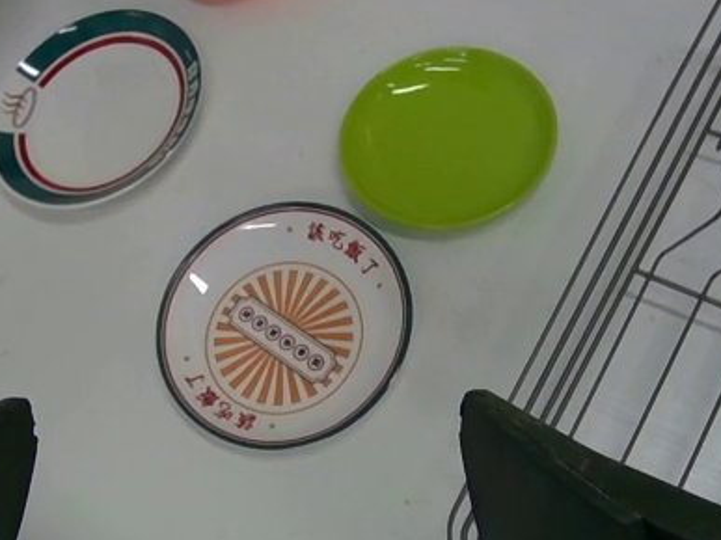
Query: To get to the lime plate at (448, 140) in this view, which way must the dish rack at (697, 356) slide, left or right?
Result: Left.
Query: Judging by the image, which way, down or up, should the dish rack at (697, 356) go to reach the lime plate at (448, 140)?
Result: Up.
